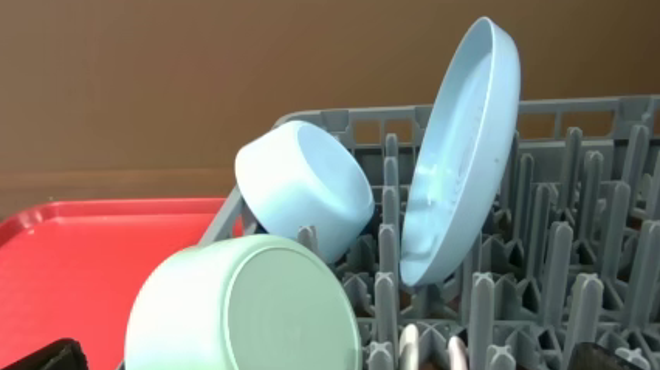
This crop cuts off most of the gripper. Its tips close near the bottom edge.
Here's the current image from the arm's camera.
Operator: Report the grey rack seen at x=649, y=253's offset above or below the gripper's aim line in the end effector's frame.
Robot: down: 9.2 centimetres
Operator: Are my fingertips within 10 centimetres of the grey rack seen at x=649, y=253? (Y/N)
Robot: N
